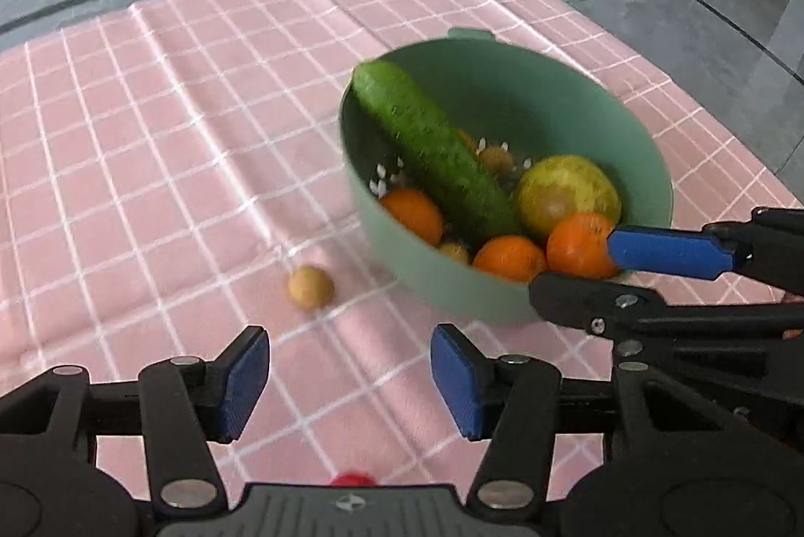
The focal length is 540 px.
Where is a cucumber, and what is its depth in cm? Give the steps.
Location: (440, 161)
Opposite edges: (409, 172), (458, 134)
Span in the image = sqrt((458 - 409)**2 + (172 - 134)**2) = 62 px
Physical span ~ 3.5 cm
Distance = focal length * physical span / span in the image = 540 * 3.5 / 62 = 30.5 cm
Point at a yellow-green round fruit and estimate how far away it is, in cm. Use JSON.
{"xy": [561, 187], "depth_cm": 29.6}
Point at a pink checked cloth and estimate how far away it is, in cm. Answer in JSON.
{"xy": [112, 194], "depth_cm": 34.0}
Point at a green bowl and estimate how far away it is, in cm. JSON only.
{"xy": [509, 92], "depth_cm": 36.3}
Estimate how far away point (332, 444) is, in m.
0.250
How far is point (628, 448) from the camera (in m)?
0.064
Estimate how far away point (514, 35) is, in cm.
51.0
